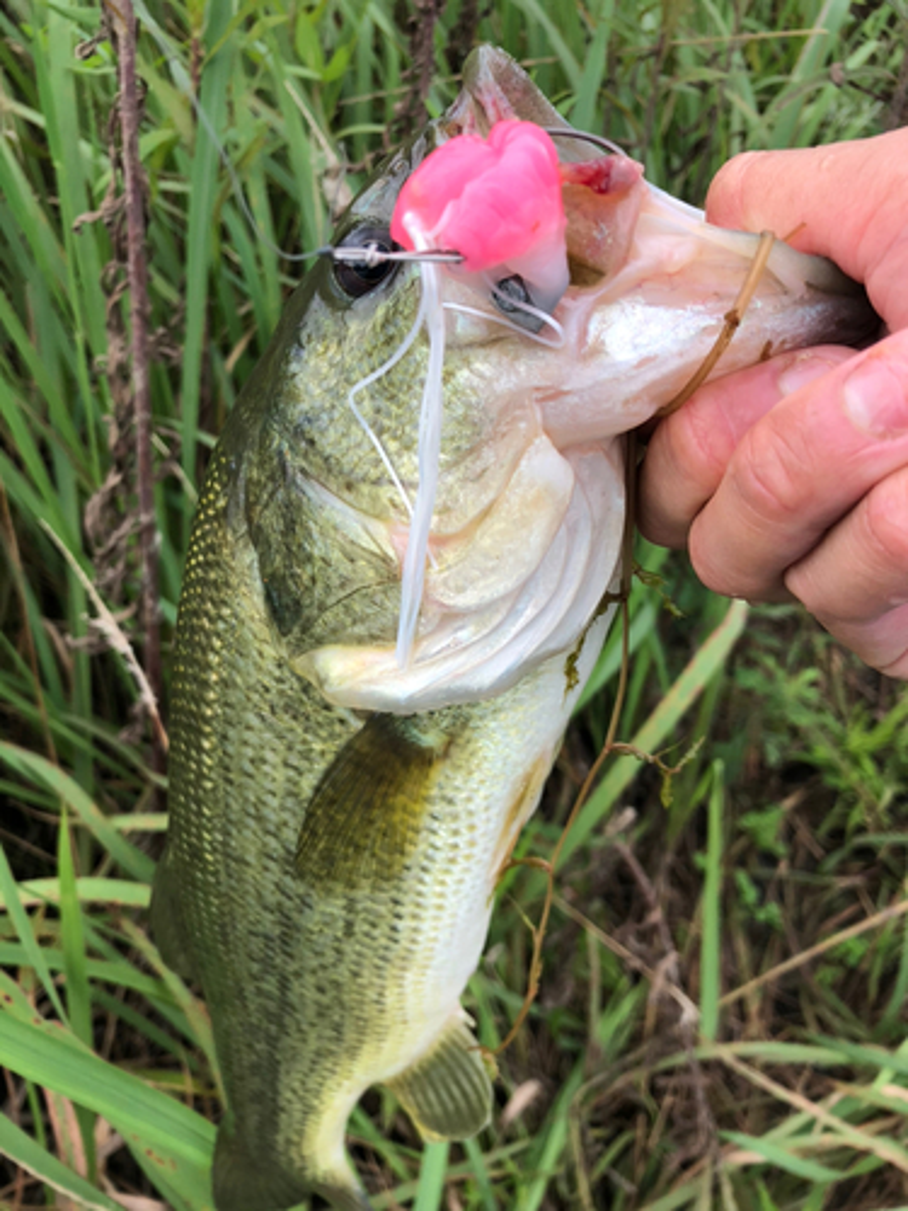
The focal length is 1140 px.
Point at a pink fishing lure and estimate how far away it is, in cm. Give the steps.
Location: (490, 204)
Opposite edges: (412, 175), (562, 233)
Size in the image = √((562 − 412)² + (233 − 175)²) = 161 px
Real size ≈ 2.6 cm
Depth = focal length × real size ÷ size in the image = 1140 × 2.6 ÷ 161 = 18.4 cm
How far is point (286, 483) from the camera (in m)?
0.237
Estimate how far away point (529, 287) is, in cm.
19.4
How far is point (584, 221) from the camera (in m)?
0.196
